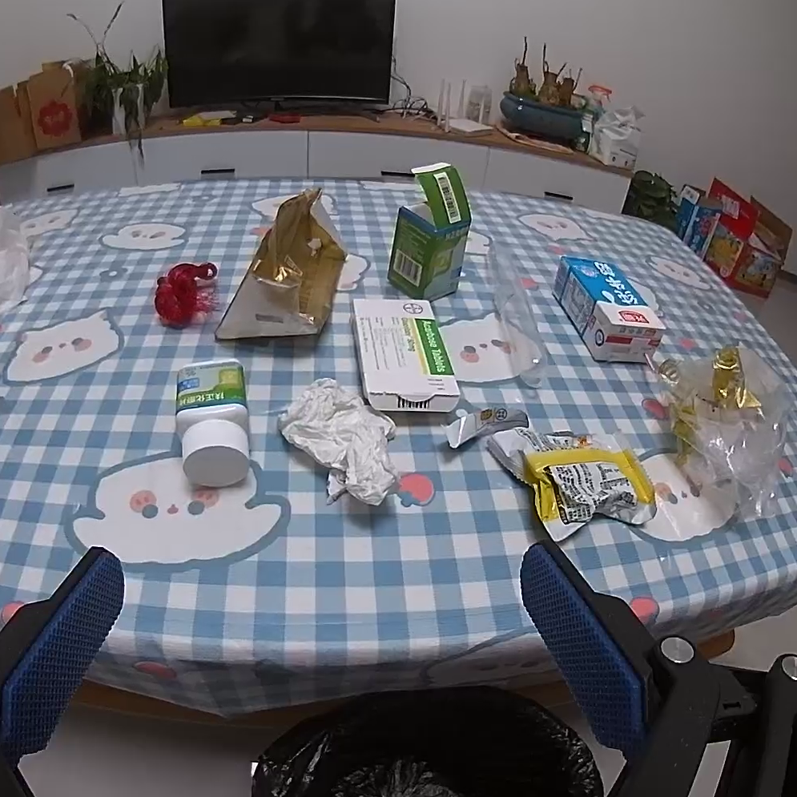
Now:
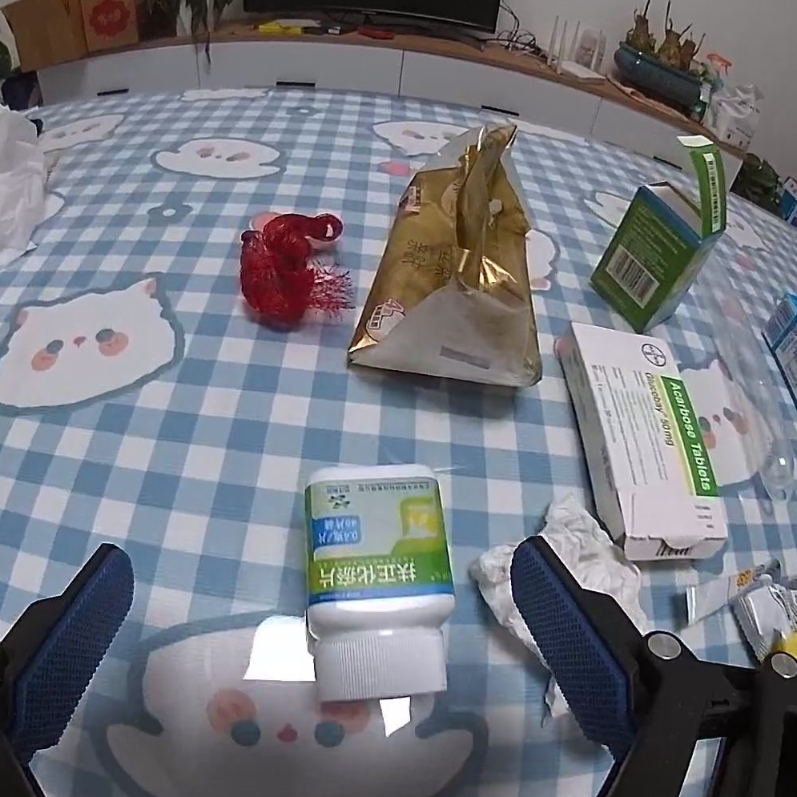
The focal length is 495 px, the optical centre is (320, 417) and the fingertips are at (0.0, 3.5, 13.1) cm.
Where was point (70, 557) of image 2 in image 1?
[59, 443]
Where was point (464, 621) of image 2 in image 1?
[275, 450]
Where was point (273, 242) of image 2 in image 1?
[173, 280]
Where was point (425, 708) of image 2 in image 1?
[251, 491]
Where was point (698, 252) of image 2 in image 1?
[442, 239]
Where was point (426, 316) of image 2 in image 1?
[243, 299]
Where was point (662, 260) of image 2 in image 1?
[420, 251]
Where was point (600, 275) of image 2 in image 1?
[391, 273]
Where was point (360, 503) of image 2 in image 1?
[200, 373]
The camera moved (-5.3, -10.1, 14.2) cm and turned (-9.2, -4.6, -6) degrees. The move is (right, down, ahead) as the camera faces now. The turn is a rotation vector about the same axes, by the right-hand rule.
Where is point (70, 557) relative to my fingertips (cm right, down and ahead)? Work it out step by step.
In image 1: (59, 443)
Lens distortion: too large to triangulate
Depth by eye ≈ 16.4 cm
Right of the camera ≈ -9.5 cm
Down from the camera ≈ 5.3 cm
From the fingertips = (right, down, depth) - fingertips = (-9.5, 5.3, 16.4) - (0.0, 3.5, 13.1) = (-9.5, 1.8, 3.3) cm
Would the fingertips close on that exact spot? no
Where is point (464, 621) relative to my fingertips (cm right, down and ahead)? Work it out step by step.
In image 1: (275, 450)
Lens distortion: too large to triangulate
Depth by eye ≈ 15.7 cm
Right of the camera ≈ 5.0 cm
Down from the camera ≈ 7.2 cm
From the fingertips = (right, down, depth) - fingertips = (5.0, 7.2, 15.7) - (0.0, 3.5, 13.1) = (5.0, 3.7, 2.6) cm
Would the fingertips close on that exact spot? no
